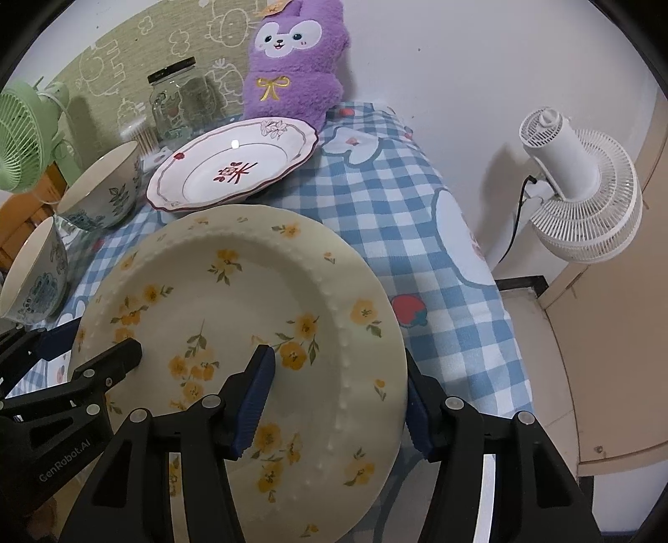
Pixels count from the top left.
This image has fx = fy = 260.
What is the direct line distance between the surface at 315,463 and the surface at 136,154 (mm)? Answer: About 302 millimetres.
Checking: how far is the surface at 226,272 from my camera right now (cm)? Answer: About 14.5 centimetres.
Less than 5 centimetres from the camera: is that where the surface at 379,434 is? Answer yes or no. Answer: No.
